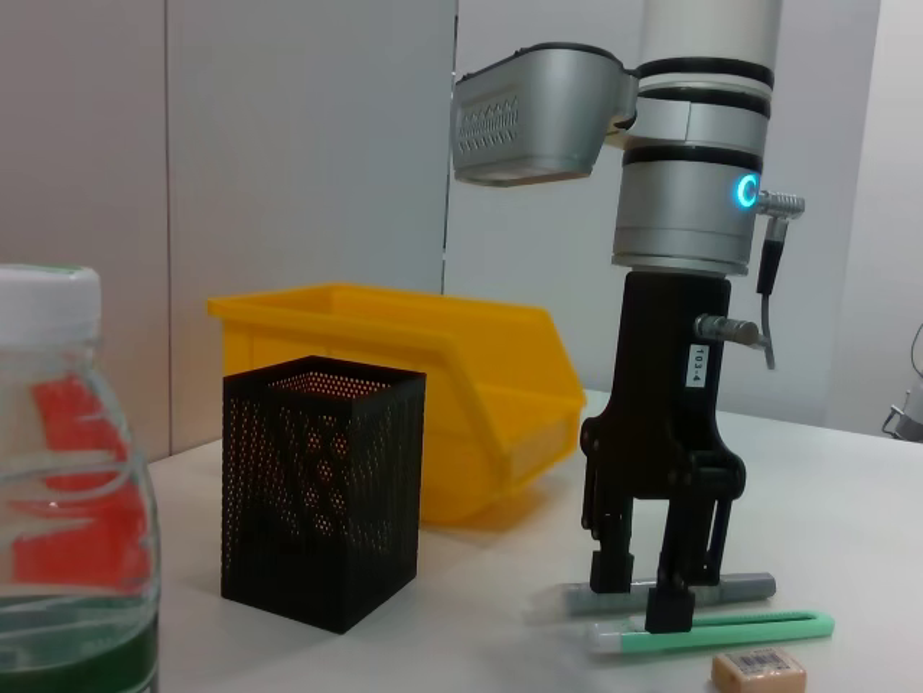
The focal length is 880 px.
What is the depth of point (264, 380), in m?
0.432
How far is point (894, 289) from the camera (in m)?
1.893
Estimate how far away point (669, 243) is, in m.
0.328
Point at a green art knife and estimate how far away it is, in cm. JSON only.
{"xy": [736, 631], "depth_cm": 40.5}
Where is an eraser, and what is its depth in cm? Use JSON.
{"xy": [757, 667], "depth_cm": 36.7}
